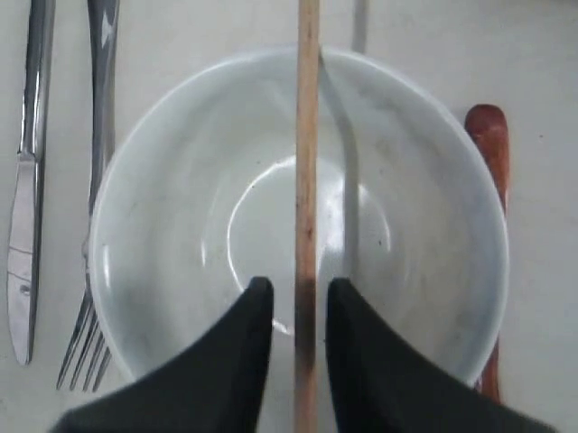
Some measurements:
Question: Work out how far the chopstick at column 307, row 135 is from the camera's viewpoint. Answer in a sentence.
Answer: The estimated depth of the chopstick at column 307, row 135 from the camera is 5.0 inches.

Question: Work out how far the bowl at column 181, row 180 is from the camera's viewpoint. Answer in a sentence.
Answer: The estimated depth of the bowl at column 181, row 180 from the camera is 6.7 inches.

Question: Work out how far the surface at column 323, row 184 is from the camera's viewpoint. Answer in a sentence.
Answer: The estimated depth of the surface at column 323, row 184 from the camera is 7.3 inches.

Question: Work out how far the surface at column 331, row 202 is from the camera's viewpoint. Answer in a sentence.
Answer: The estimated depth of the surface at column 331, row 202 from the camera is 7.2 inches.

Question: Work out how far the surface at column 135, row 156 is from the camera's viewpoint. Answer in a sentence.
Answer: The estimated depth of the surface at column 135, row 156 from the camera is 6.0 inches.

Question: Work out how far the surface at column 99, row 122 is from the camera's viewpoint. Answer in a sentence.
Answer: The estimated depth of the surface at column 99, row 122 from the camera is 8.4 inches.

